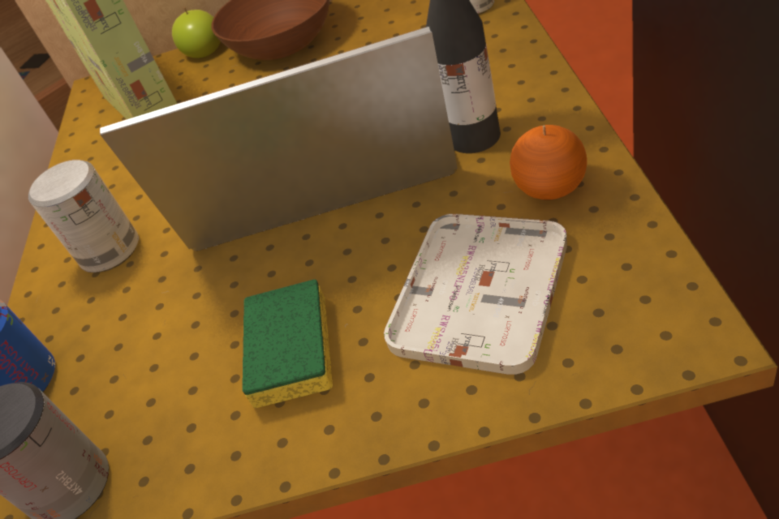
Q: how far apart the tray at [479, 293] and the can at [83, 216]
Use a full sentence.
A: distance from the tray at [479, 293] to the can at [83, 216] is roughly 42.6 cm
Q: What is the depth value of the sponge at [286, 345]? Use a full sentence.
A: From the viewpoint of this photo, the sponge at [286, 345] is 65.8 cm away.
Q: distance from camera to the laptop at [293, 142]? Use a full sentence.
A: The laptop at [293, 142] lies at roughly 71.8 cm from the camera.
Q: Estimate the distance from the camera to the can at [83, 216]. Use a full sentence.
A: The scene depth at the can at [83, 216] is 78.2 cm.
Q: 100 cm: is the tray at [479, 293] farther than that from the camera?
A: No
